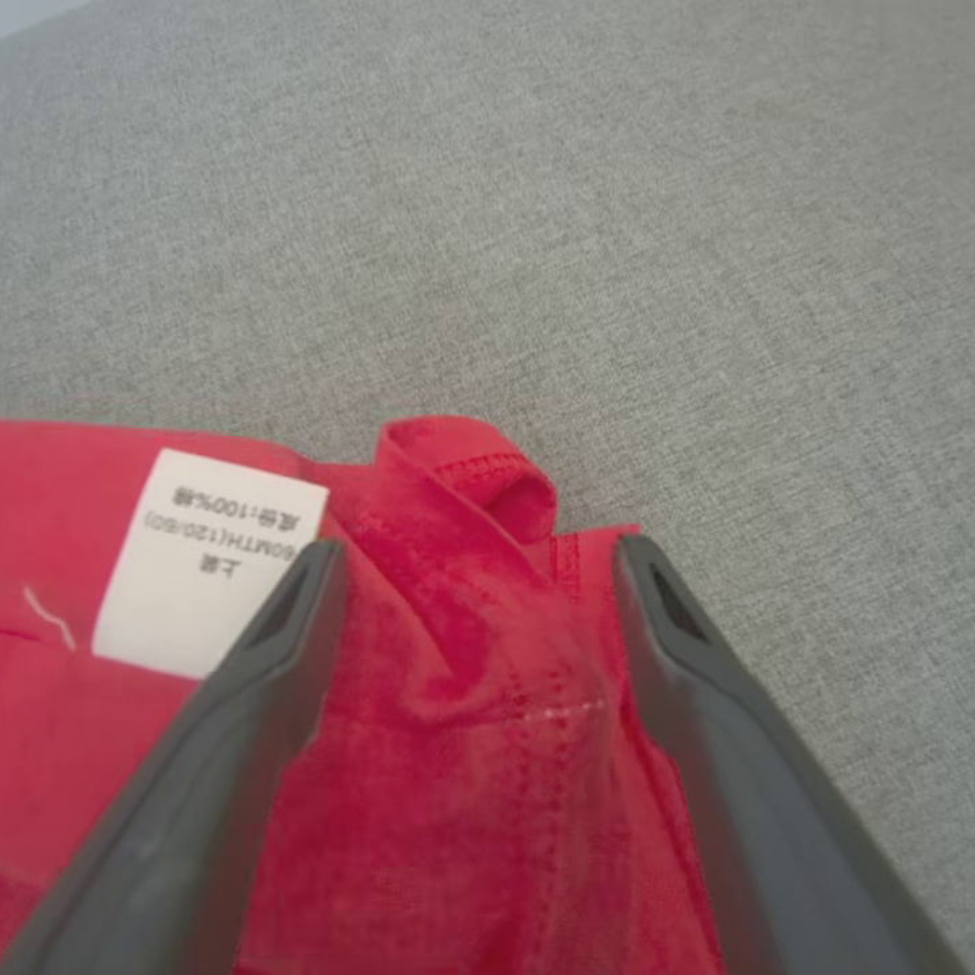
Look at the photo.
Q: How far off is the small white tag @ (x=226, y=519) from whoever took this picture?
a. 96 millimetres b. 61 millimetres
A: a
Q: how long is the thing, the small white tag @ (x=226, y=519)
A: 31 millimetres.
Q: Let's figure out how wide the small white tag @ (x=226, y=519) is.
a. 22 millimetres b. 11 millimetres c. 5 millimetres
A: a
